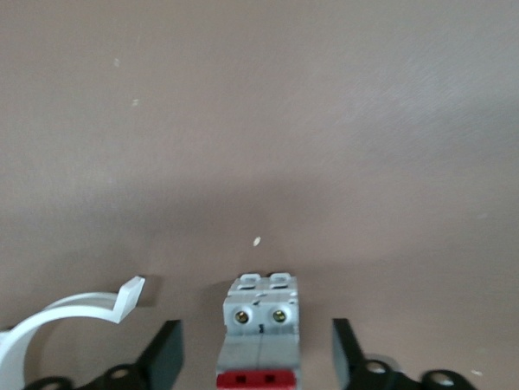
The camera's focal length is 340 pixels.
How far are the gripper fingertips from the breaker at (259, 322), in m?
0.007 meters

